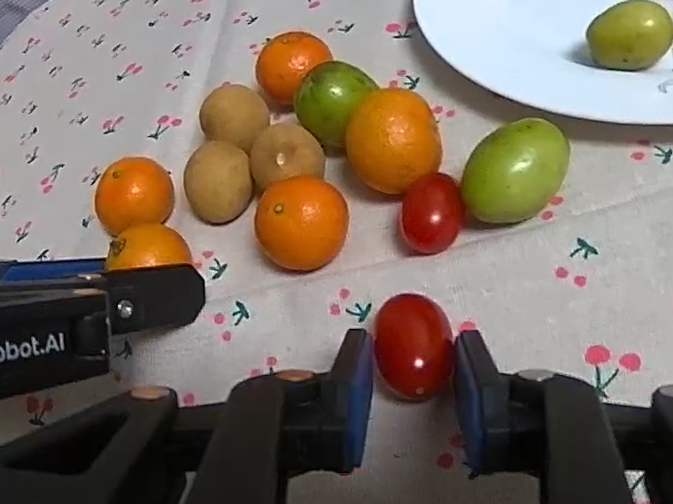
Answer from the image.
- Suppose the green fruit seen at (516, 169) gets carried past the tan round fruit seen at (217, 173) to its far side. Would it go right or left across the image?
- left
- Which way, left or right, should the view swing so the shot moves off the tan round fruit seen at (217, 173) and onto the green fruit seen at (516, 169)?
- right
